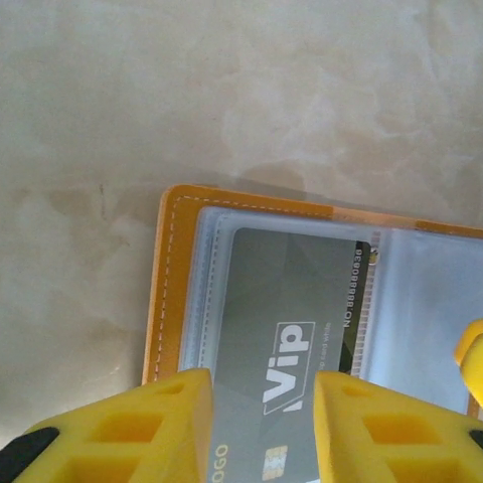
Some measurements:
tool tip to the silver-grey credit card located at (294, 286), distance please 37 mm
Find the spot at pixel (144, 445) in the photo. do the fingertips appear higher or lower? higher
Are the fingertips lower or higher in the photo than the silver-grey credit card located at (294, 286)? lower
